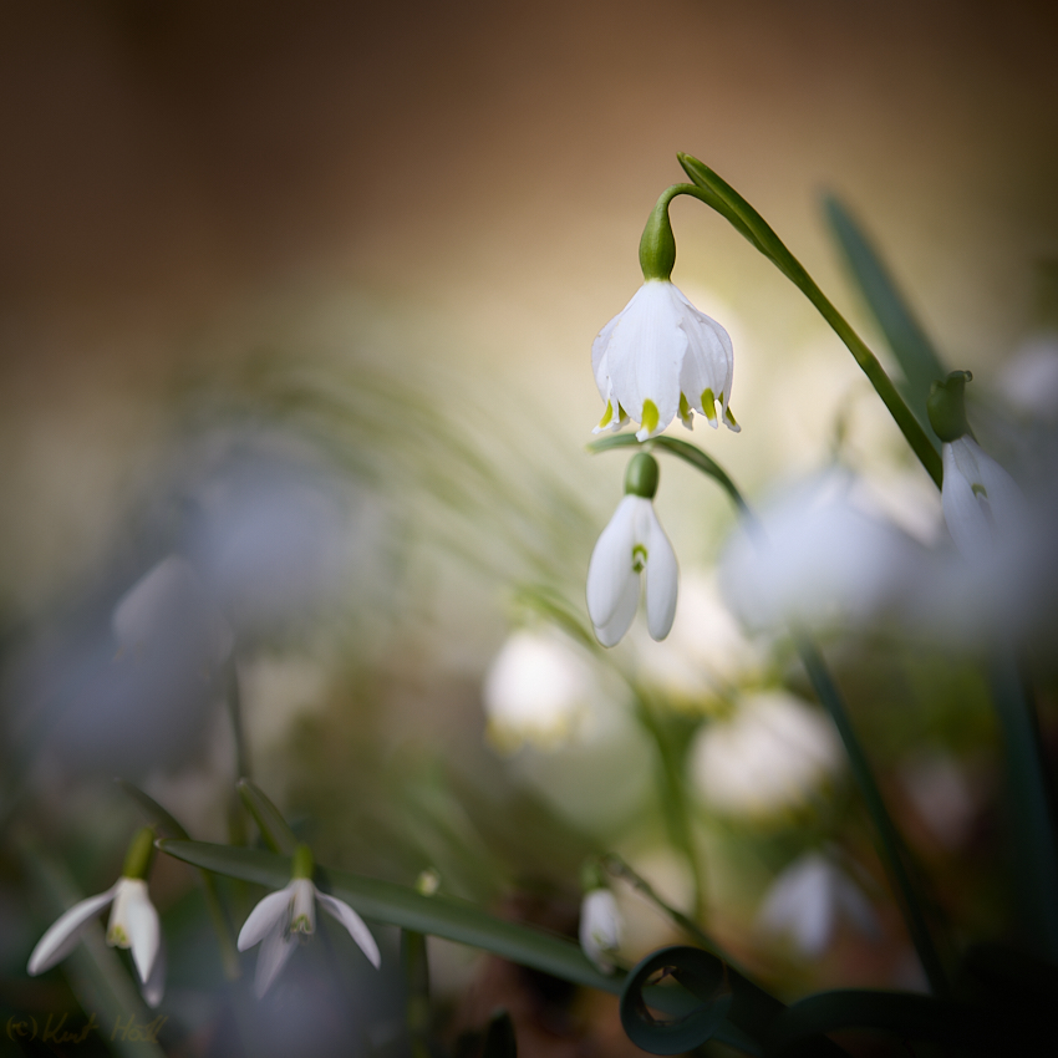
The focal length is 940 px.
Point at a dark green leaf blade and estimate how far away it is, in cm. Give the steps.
Position in the image: (888, 311)
Edge pixels: (830, 194), (937, 446)
Size in pixels = sqrt((937 - 830)^2 + (446 - 194)^2) = 274 px
Physical size: about 5.5 cm
Depth = focal length * physical size / size in pixels = 940 * 5.5 / 274 = 18.9 cm
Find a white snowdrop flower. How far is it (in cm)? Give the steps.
Position in the image: (661, 349)
Edge pixels: (659, 199), (664, 428)
Size in pixels = sqrt((664 - 659)^2 + (428 - 199)^2) = 229 px
Physical size: about 3.0 cm
Depth = focal length * physical size / size in pixels = 940 * 3.0 / 229 = 12.3 cm
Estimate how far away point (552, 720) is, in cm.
22.1
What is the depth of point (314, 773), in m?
0.277
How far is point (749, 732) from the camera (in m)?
0.218
